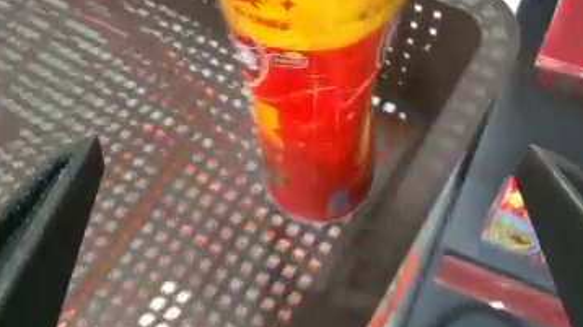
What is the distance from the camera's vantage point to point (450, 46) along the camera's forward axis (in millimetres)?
316

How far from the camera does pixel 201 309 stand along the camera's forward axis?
13.05 inches

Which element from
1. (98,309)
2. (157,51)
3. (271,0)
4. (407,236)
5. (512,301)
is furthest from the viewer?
(512,301)

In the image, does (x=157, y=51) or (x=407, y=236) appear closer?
(x=407, y=236)

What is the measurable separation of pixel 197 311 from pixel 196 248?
0.04m

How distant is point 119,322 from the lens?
333 millimetres

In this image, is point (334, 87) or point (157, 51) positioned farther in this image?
point (157, 51)

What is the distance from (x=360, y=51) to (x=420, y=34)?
0.16m

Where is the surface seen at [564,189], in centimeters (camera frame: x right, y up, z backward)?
(5.5, -0.5, -11.2)

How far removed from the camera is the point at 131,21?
442 millimetres

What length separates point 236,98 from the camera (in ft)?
1.27

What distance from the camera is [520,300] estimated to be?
23.70 inches

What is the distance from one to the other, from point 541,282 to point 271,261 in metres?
0.38

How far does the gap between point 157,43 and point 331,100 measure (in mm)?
271

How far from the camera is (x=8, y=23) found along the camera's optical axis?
453mm

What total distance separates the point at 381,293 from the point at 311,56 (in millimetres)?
121

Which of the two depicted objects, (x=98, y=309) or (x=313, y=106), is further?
(x=98, y=309)

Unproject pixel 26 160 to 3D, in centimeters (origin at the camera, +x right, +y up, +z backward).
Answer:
(-19.1, 0.2, -38.9)

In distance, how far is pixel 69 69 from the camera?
427 mm

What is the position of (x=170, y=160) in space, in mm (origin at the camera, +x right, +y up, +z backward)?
(-84, 2, -381)

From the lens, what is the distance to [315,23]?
15.8 cm

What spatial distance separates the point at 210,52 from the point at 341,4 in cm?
28.5

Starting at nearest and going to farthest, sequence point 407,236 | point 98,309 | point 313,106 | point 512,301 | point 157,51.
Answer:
point 313,106, point 407,236, point 98,309, point 157,51, point 512,301
